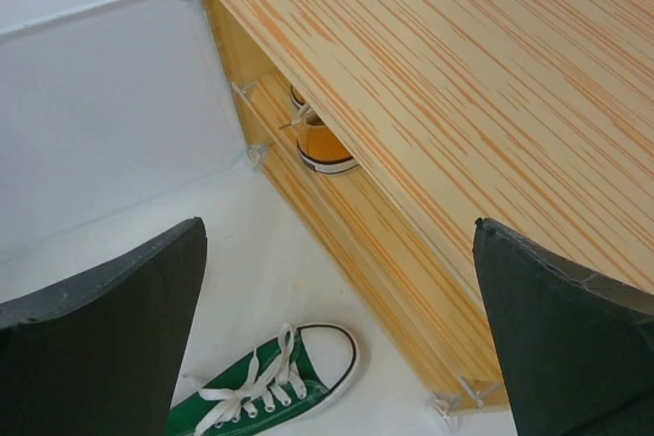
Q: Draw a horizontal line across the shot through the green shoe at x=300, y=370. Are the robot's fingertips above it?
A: yes
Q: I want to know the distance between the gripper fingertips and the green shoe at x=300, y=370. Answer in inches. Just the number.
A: 15.6
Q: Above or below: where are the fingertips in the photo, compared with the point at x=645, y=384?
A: above
